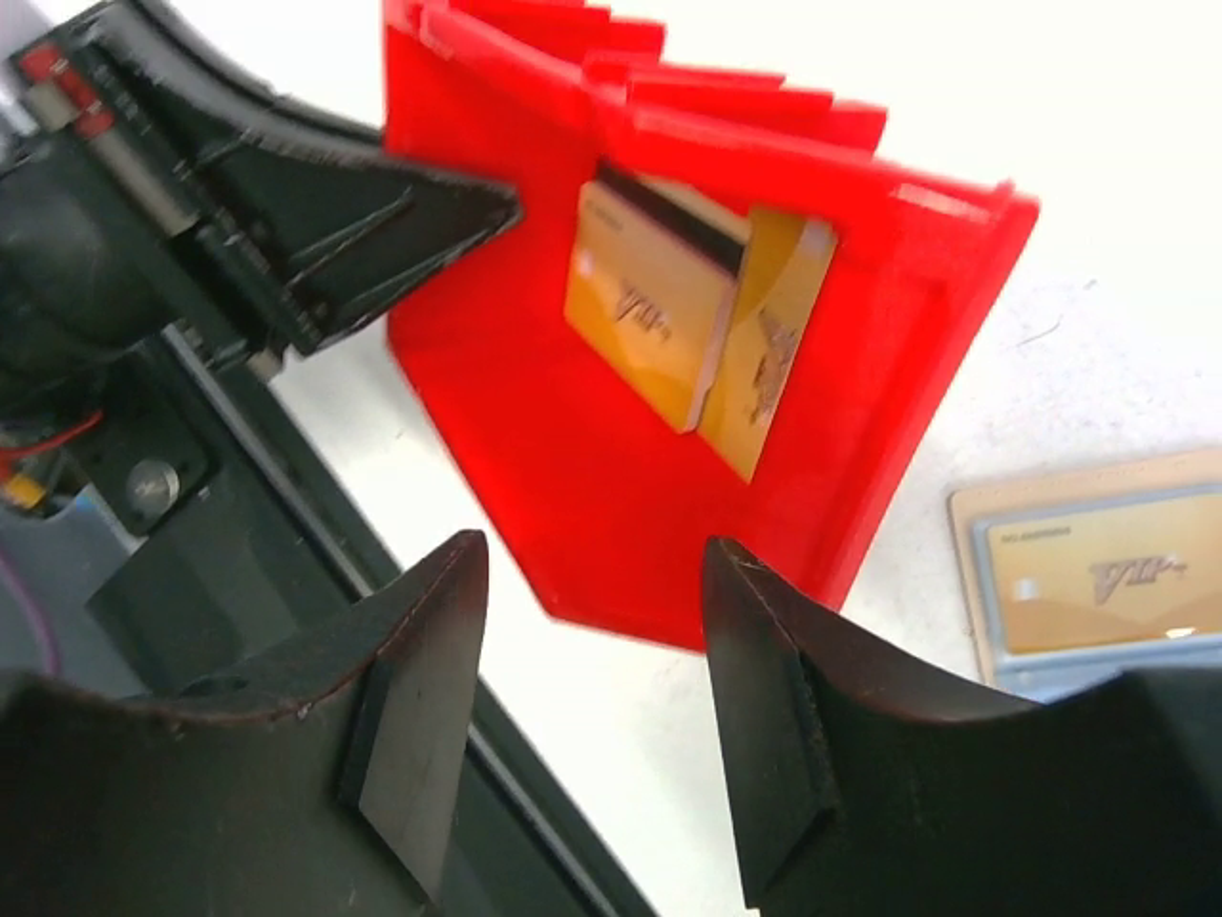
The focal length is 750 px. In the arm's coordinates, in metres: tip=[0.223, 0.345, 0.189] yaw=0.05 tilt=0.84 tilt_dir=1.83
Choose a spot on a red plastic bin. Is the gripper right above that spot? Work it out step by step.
Red plastic bin: at (604, 501)
Spot straight below the gripper: (646, 514)
Gap right in the picture ≈ -0.012 m
Gap up in the picture ≈ 0.003 m
Picture right, in the arm's axes = (cos(yaw), sin(yaw)) = (cos(0.05), sin(0.05)) = (0.999, 0.050)
Picture up, in the arm's axes = (-sin(yaw), cos(yaw)) = (-0.050, 0.999)
Move = gap right × picture right + gap up × picture up = -0.012 × (0.999, 0.050) + 0.003 × (-0.050, 0.999) = (-0.012, 0.002) m
New position = tip + move = (0.223, 0.345) + (-0.012, 0.002) = (0.211, 0.347) m
Distance to move = √((-0.012)² + 0.002²) = 0.012 m
Lined up (within 0.02 m)? 0.012 < 0.02, so yes
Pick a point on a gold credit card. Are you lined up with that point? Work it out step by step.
Gold credit card: at (1114, 572)
Spot straight below the gripper: (646, 514)
Gap right in the picture ≈ 0.166 m
Gap up in the picture ≈ -0.034 m
Picture right, in the arm's axes = (cos(yaw), sin(yaw)) = (cos(0.05), sin(0.05)) = (0.999, 0.050)
Picture up, in the arm's axes = (-sin(yaw), cos(yaw)) = (-0.050, 0.999)
Move = gap right × picture right + gap up × picture up = 0.166 × (0.999, 0.050) + (-0.034) × (-0.050, 0.999) = (0.168, -0.026) m
New position = tip + move = (0.223, 0.345) + (0.168, -0.026) = (0.391, 0.319) m
Distance to move = √(0.168² + (-0.026)²) = 0.170 m
Lined up (within 0.02 m)? 0.170 ≥ 0.02, so no
